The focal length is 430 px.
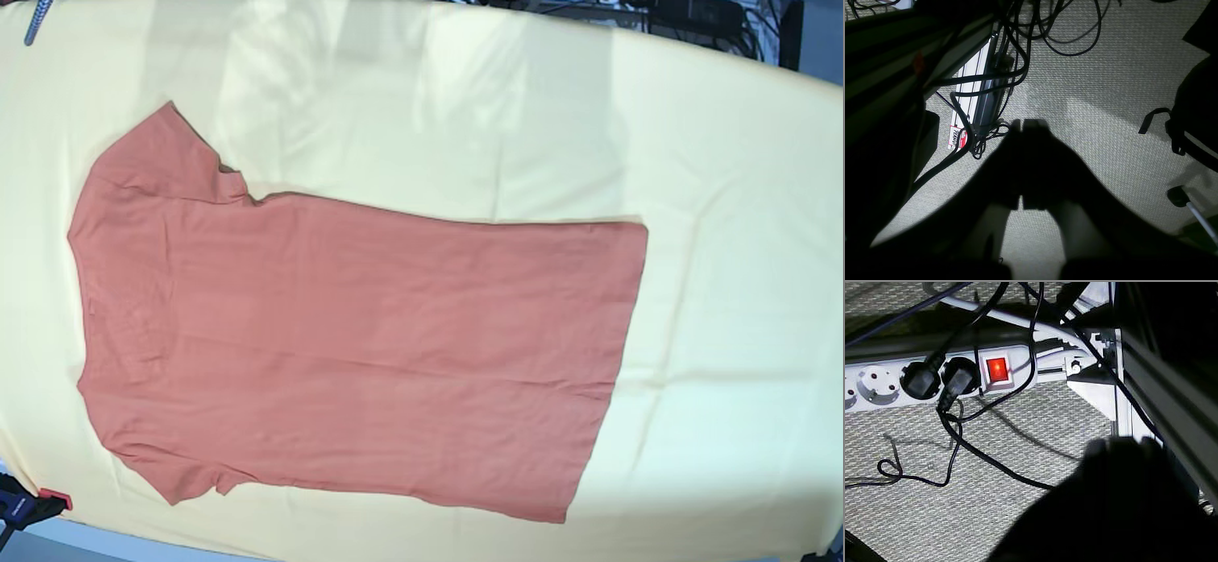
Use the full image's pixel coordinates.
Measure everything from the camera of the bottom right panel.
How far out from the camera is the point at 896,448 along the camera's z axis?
665 mm

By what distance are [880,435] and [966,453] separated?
11.8 centimetres

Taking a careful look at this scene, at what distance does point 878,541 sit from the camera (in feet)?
2.35

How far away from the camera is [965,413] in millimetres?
650

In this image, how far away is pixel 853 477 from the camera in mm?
680

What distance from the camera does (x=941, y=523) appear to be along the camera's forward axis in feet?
2.32

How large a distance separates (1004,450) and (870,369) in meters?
0.21

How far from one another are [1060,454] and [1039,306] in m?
0.24

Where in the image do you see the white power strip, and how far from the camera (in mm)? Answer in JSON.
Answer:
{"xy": [867, 384], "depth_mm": 548}

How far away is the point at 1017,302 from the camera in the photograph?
1.806 ft

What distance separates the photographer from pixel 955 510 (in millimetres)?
701

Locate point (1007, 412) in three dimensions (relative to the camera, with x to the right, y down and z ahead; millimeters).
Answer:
(-32, -12, 650)

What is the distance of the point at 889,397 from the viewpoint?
548mm

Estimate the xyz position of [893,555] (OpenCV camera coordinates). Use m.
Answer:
(-0.219, 0.219, 0.724)

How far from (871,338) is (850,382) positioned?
6.2cm
